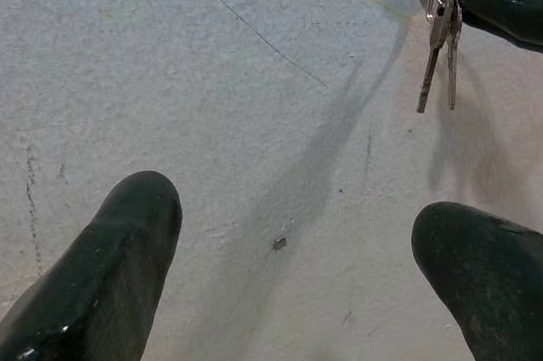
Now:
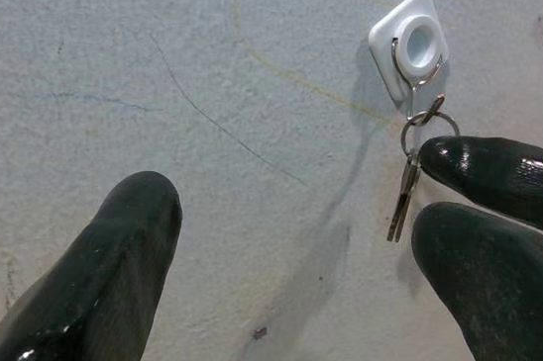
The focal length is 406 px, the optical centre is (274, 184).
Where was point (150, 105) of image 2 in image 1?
out of view
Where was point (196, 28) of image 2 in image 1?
out of view
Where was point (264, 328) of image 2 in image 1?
[283, 239]
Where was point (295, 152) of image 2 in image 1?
[315, 50]
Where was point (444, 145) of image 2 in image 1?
moved
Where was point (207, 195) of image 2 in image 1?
[225, 91]
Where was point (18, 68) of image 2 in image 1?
out of view
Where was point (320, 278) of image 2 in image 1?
[340, 189]
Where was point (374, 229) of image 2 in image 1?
[396, 142]
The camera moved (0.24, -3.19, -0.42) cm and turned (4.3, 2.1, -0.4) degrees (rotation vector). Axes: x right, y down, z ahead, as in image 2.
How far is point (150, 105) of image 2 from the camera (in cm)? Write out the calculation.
In image 1: out of view, so can't triangulate
Depth by eye ≈ 15.7 cm
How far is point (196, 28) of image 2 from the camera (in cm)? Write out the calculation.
In image 1: out of view, so can't triangulate
Depth by eye ≈ 15.8 cm
